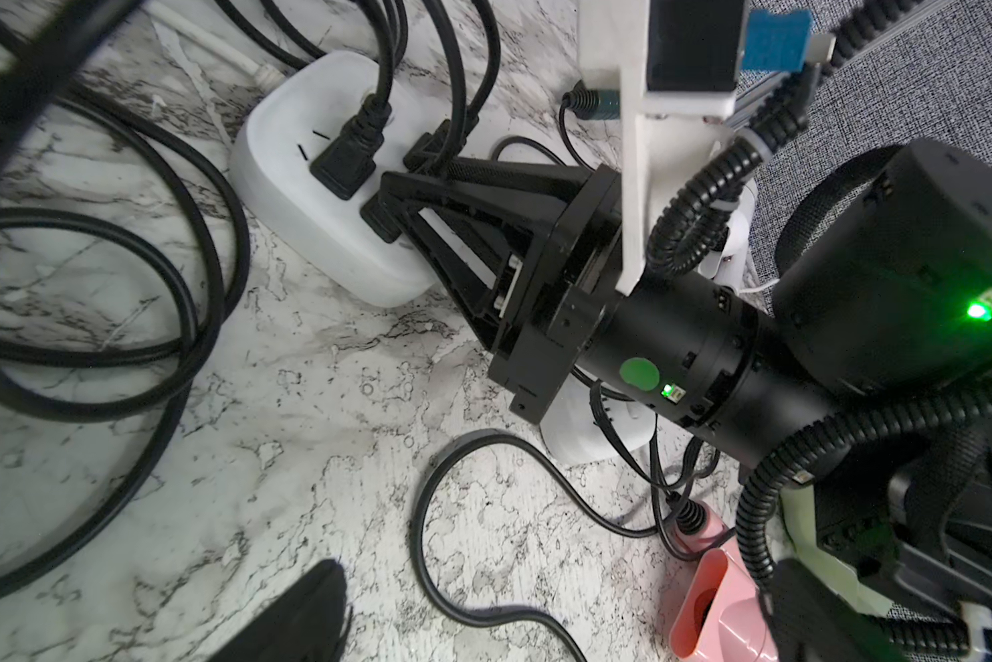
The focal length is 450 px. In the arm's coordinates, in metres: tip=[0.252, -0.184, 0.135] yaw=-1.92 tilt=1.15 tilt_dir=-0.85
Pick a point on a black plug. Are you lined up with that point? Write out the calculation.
Black plug: at (342, 165)
Spot straight below the gripper: (316, 573)
Gap right in the image ~ -0.038 m (as if seen from straight overhead; perspective puts the point's pixel right of the landing spot)
Gap up in the image ~ 0.136 m
Image right, in the arm's axes = (cos(yaw), sin(yaw)) = (cos(-1.92), sin(-1.92)) = (-0.342, -0.940)
Image up, in the arm's axes = (-sin(yaw), cos(yaw)) = (0.940, -0.342)
Move = gap right * image right + gap up * image up = -0.038 * (-0.342, -0.940) + 0.136 * (0.940, -0.342) = (0.141, -0.011) m
Goal = tip + move = (0.252, -0.184) + (0.141, -0.011) = (0.393, -0.195) m
Length of the move = sqrt(0.141**2 + (-0.011)**2) = 0.141 m
Lined up (within 0.02 m)? 0.141 >= 0.02, so no
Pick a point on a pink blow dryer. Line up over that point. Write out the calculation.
Pink blow dryer: at (720, 640)
Spot straight below the gripper: (316, 573)
Gap right in the image ~ 0.246 m
Gap up in the image ~ -0.038 m
Image right, in the arm's axes = (cos(yaw), sin(yaw)) = (cos(-1.92), sin(-1.92)) = (-0.342, -0.940)
Image up, in the arm's axes = (-sin(yaw), cos(yaw)) = (0.940, -0.342)
Move = gap right * image right + gap up * image up = 0.246 * (-0.342, -0.940) + (-0.038) * (0.940, -0.342) = (-0.120, -0.218) m
Goal = tip + move = (0.252, -0.184) + (-0.120, -0.218) = (0.132, -0.402) m
Length of the move = sqrt((-0.120)**2 + (-0.218)**2) = 0.249 m
Already lined up (within 0.02 m)? 0.249 >= 0.02, so no
